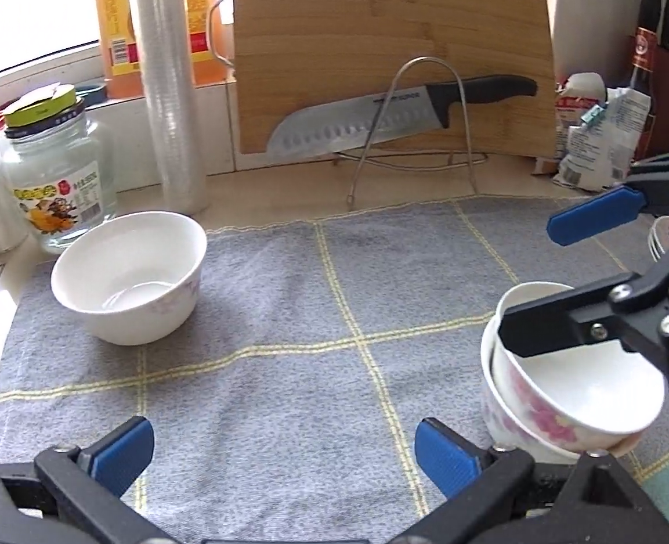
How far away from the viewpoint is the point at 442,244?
1.242ft

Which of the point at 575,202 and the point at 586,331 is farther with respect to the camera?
the point at 575,202

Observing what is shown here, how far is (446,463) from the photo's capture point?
114 millimetres

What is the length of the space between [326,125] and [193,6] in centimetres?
19.1

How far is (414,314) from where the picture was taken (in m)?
0.310

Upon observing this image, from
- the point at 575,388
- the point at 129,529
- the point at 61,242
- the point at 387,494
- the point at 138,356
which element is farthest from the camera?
the point at 61,242

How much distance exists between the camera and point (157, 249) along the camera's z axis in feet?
1.019

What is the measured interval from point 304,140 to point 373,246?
0.398 ft

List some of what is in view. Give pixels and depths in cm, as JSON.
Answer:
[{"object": "stacked bowls", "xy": [574, 383], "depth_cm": 23.2}, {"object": "mat", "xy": [290, 366], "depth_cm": 26.4}]

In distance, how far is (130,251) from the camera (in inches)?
12.04

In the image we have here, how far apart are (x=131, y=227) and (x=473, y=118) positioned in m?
0.346

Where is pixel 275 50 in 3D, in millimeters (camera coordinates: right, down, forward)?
(-49, -211, 369)

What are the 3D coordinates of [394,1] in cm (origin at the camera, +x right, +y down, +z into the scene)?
(6.8, -27.4, 37.3)

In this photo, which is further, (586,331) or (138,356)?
(138,356)

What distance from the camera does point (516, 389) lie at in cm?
18.1

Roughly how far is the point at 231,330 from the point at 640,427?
252 mm

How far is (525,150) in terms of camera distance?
443 mm

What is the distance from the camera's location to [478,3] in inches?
15.19
